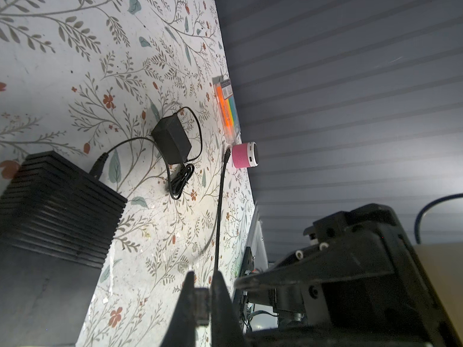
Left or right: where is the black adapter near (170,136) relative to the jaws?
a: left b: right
a

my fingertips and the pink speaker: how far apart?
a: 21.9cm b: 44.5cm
b

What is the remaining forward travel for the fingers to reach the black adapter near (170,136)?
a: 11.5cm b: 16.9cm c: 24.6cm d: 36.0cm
b

